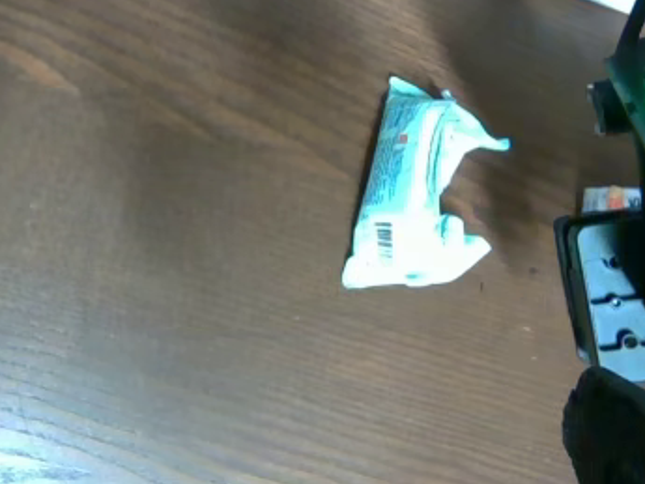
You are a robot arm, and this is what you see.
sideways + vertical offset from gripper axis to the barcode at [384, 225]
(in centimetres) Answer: 6.1cm right and 9.5cm down
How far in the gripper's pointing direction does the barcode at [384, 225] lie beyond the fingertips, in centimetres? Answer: 22.3cm
